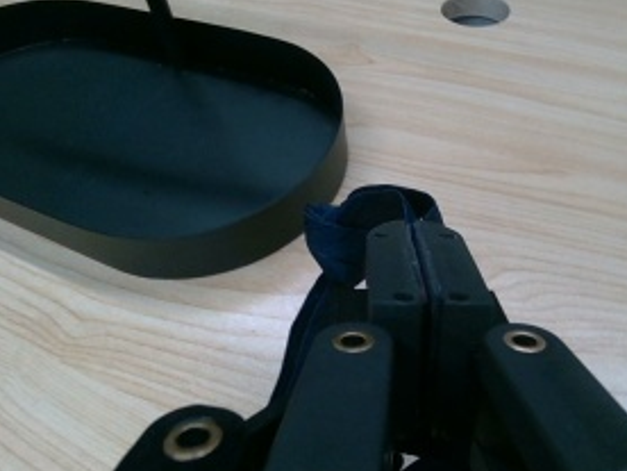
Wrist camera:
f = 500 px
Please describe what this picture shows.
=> A dark gripper holds a looped strip of dark blue fabric beside a black oval tray on a light wood-grain surface.
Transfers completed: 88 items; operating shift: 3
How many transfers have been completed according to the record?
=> 88 items
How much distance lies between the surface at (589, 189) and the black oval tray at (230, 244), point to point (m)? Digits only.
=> 0.174
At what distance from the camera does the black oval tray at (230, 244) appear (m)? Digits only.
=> 0.215
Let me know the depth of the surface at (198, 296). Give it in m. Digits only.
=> 0.223
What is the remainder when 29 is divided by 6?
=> 5
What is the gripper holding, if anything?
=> A dark blue strip of fabric
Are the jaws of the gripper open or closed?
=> The jaws of the gripper are closed together.
